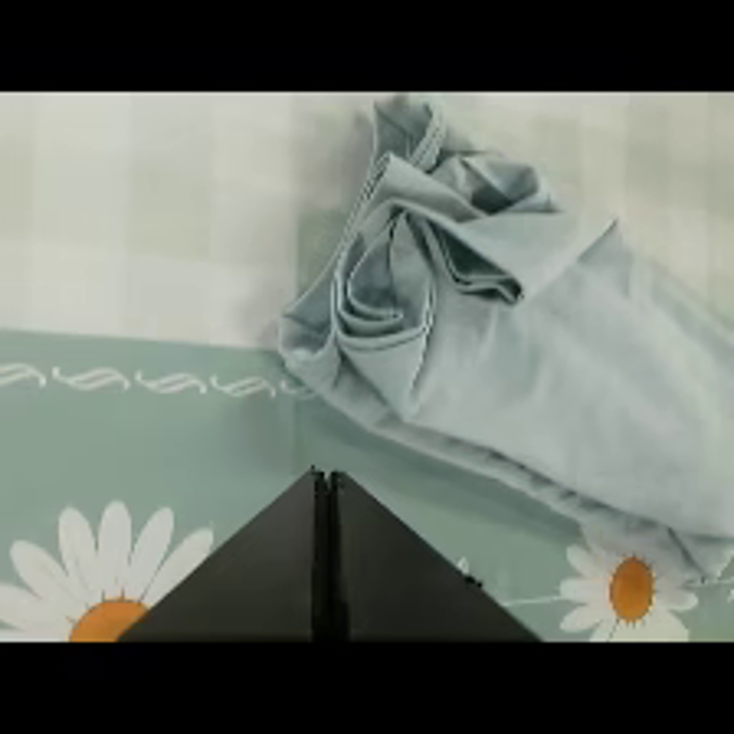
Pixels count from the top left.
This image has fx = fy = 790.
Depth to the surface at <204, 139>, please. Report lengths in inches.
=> Close to 14.2 in.
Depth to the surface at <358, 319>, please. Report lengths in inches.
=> Close to 14.3 in.
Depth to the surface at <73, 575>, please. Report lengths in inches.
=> Close to 12.8 in.
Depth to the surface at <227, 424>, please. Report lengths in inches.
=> Close to 14.2 in.
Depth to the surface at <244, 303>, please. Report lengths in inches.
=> Close to 14.4 in.
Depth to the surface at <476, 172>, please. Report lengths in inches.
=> Close to 15.8 in.
